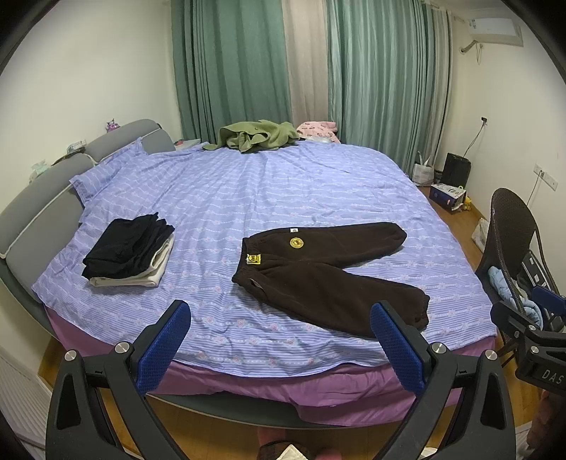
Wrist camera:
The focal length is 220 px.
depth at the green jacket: 145 cm.
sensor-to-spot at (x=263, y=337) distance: 48 cm.
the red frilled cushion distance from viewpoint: No red frilled cushion in this image.
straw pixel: Not found.
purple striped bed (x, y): (x=283, y=184)
